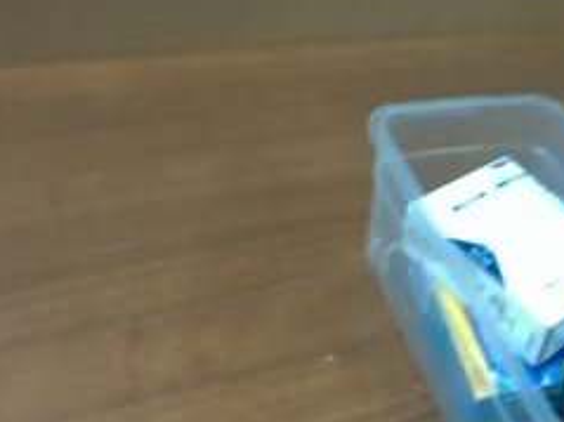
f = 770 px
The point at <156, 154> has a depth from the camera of 0.552 m.
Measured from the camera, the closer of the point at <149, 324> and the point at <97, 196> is the point at <149, 324>.
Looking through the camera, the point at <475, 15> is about 0.688 m away.
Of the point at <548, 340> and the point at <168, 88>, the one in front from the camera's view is the point at <548, 340>.
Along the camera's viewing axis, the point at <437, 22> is 0.683 m out.
